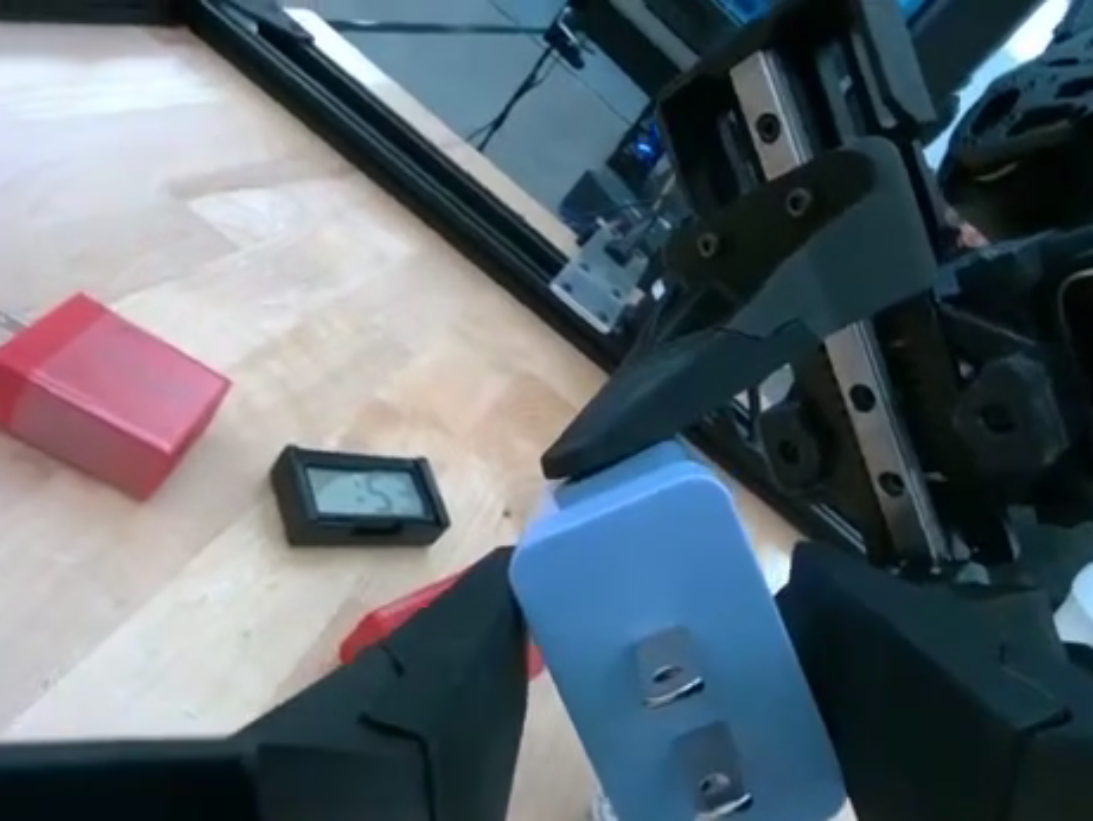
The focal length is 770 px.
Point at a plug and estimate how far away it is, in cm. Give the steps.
Position in the image: (88, 390)
Edge pixels: (44, 452), (113, 314)
Apparent span = sqrt((113 - 44)^2 + (452 - 314)^2) = 154 px
Physical span: about 4.9 cm
Depth = focal length * physical span / apparent span = 770 * 4.9 / 154 = 24.5 cm
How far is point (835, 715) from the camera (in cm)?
9.1
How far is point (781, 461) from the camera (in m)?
0.191
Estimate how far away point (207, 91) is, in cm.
44.6
